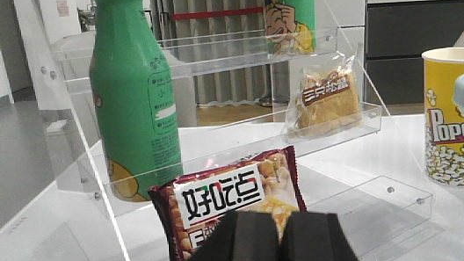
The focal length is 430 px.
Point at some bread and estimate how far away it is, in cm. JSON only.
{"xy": [327, 98], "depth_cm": 49.3}
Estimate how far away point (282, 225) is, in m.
0.402
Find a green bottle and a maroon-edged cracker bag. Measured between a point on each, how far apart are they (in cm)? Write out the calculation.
Green bottle: at (133, 103), depth ≈ 35.2 cm
Maroon-edged cracker bag: at (233, 204), depth ≈ 37.2 cm
Difference in the image plane ≈ 11.6 cm
Depth difference = 37.2 - 35.2 = 2.0 cm
Straight-line distance = √(difference in the image plane² + depth difference²) = √(11.6² + 2.0²) = 11.8 cm
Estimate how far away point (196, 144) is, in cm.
82.9
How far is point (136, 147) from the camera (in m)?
0.363
